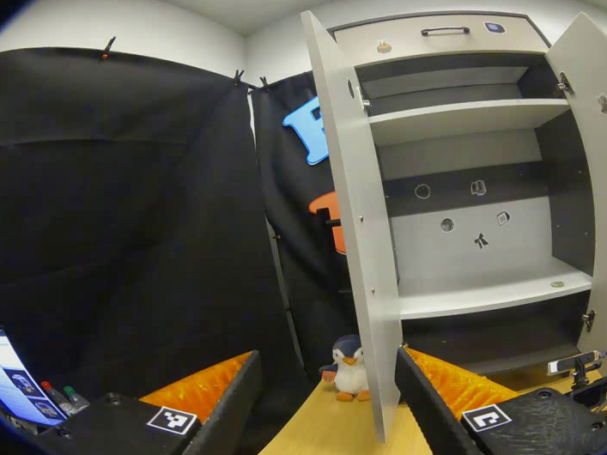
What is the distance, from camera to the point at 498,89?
0.600 metres

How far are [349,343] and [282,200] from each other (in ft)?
2.724

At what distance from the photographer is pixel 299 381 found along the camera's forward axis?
1.349m

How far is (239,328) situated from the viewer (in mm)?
1108

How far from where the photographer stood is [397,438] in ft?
1.402

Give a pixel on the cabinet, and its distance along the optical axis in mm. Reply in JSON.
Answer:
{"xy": [475, 178], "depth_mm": 678}

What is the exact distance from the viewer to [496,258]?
0.671 metres

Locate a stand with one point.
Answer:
[582, 373]

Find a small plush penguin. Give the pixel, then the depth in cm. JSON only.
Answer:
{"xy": [349, 368], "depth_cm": 70.1}

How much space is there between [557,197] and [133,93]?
145.6 cm

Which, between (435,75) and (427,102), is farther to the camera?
(427,102)

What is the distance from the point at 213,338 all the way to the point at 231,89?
128.3 cm

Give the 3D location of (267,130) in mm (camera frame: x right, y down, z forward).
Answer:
(-192, -556, 1300)

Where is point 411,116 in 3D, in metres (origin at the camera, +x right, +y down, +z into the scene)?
(0.211, -0.258, 0.481)

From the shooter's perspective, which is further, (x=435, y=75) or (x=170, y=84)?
(x=170, y=84)

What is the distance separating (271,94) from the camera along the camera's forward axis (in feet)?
4.253

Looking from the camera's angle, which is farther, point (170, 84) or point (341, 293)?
point (341, 293)

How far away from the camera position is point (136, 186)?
2.713 ft

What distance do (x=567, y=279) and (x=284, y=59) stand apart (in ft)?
6.882

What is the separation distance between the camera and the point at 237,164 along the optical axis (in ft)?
3.934
